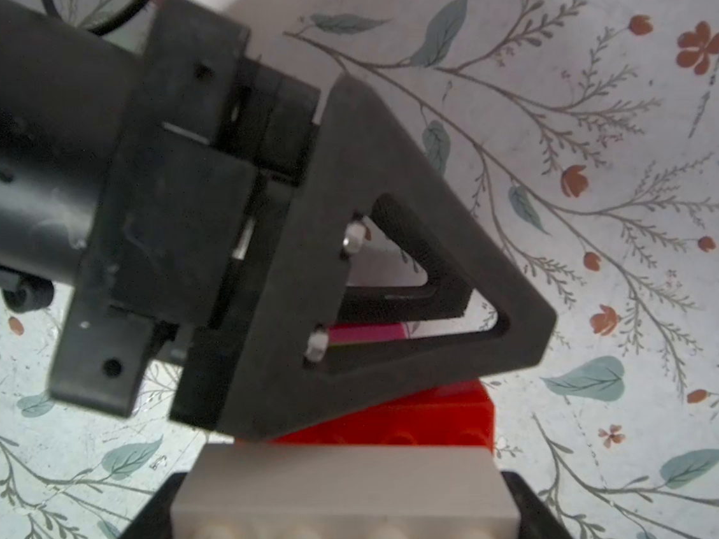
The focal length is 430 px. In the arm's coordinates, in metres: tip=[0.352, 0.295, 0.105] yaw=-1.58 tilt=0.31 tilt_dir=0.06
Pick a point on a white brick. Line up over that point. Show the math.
White brick: at (342, 524)
Where the gripper would land: (345, 500)
Gap right in the picture: about 0.000 m
Gap up in the picture: about 0.012 m (measured in the arm's xy plane; from this camera angle, the point appears below the landing spot)
Picture right, in the arm's axes = (cos(yaw), sin(yaw)) = (cos(-1.58), sin(-1.58)) = (-0.009, -1.000)
Picture up, in the arm's axes = (-sin(yaw), cos(yaw)) = (1.000, -0.009)
Move = gap right * picture right + gap up * picture up = 0.000 * (-0.009, -1.000) + 0.012 * (1.000, -0.009) = (0.012, 0.000) m
New position = tip + move = (0.352, 0.295) + (0.012, 0.000) = (0.364, 0.295) m
Distance to move = sqrt(0.012^2 + 0.000^2) = 0.012 m
Lined up before the move (within 0.02 m)? 0.012 < 0.02, so yes
